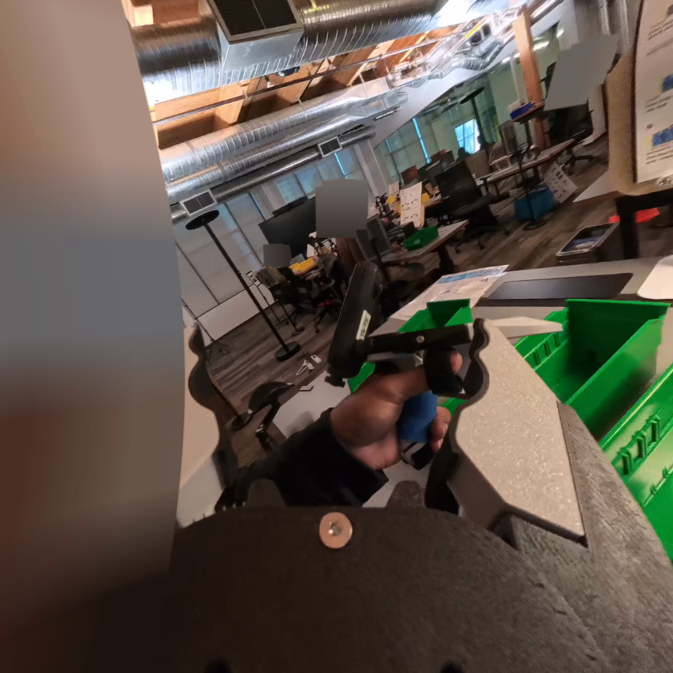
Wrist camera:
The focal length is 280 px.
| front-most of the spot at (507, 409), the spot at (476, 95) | The spot at (507, 409). |
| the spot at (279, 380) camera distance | 3.3 m. |
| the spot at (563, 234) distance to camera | 2.9 m. |
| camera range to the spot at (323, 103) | 4.9 m. |
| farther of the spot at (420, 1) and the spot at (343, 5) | The spot at (420, 1). |
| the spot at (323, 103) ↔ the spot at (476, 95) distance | 2.7 m. |
